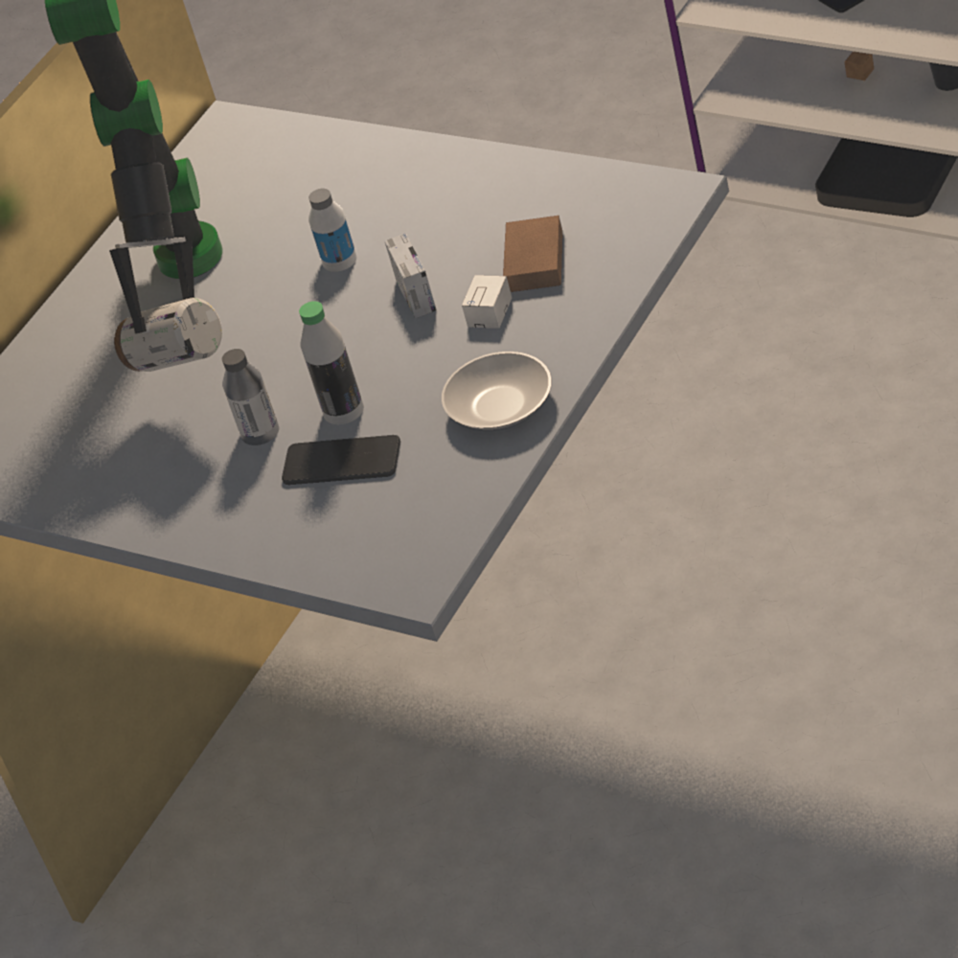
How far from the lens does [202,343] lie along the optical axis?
355.9cm

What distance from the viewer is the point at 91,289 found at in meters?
3.92

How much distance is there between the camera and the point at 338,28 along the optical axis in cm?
592.7

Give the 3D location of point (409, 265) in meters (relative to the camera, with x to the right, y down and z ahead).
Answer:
(-0.090, -0.277, 3.696)

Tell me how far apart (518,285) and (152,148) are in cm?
50.7

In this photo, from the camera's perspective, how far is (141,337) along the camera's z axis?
3.58 m

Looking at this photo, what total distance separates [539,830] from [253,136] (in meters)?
1.11

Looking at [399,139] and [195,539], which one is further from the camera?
[399,139]

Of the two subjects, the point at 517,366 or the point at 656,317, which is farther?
the point at 656,317

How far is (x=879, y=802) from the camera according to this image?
4.15m

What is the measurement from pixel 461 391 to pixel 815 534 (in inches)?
45.71

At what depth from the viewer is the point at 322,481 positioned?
11.578ft

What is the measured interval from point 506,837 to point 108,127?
4.242 feet

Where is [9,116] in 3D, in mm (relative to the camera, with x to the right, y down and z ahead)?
(-627, -484, 3791)

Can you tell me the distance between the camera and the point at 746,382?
4.87 meters

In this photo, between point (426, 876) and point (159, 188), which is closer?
point (159, 188)

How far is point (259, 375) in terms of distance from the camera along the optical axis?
3561 mm
